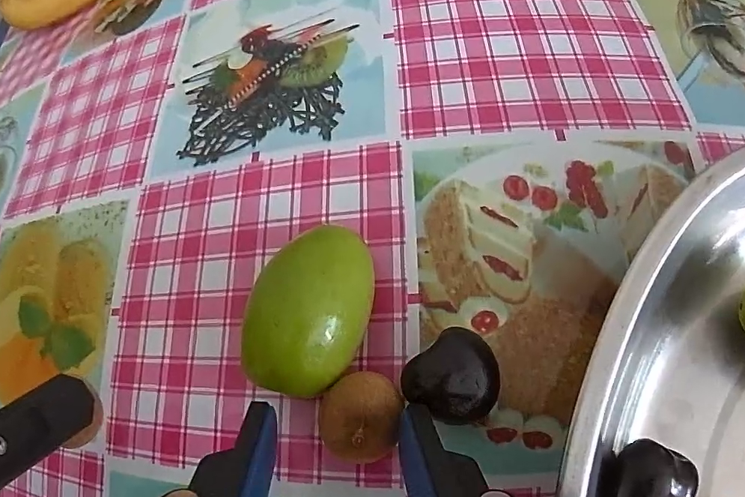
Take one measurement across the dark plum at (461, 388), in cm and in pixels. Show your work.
Real size ≈ 2.6 cm
Endpoints: (425, 349), (487, 416)
Size in the image = √((487 − 425)² + (416 − 349)²) = 91 px
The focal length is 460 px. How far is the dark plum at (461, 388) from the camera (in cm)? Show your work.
Depth = focal length × real size / size in the image = 460 × 2.6 / 91 = 13.1 cm
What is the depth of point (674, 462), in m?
0.094
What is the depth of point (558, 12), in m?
0.167
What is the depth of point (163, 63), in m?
0.231
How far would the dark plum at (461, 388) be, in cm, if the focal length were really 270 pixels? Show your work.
Depth = focal length × real size / size in the image = 270 × 2.6 / 91 = 7.7 cm
